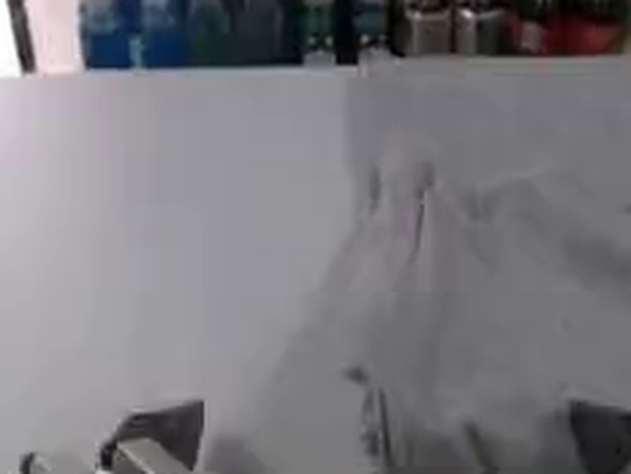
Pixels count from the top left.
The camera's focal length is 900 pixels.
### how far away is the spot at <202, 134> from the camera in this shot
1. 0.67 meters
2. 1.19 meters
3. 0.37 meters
3. 0.37 meters

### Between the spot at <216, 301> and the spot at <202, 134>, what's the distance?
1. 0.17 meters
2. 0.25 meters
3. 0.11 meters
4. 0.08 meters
3. 0.11 meters

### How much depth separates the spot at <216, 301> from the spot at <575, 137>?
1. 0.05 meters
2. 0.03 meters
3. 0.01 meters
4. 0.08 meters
4. 0.08 meters

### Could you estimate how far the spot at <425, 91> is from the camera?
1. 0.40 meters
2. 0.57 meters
1. 0.40 meters

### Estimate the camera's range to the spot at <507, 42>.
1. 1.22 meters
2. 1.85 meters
1. 1.22 meters

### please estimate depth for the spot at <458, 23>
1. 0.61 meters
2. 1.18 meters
2. 1.18 meters

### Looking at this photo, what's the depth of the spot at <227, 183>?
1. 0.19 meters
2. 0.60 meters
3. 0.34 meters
3. 0.34 meters

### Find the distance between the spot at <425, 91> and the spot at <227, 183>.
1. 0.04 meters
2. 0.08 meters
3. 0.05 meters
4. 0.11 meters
4. 0.11 meters

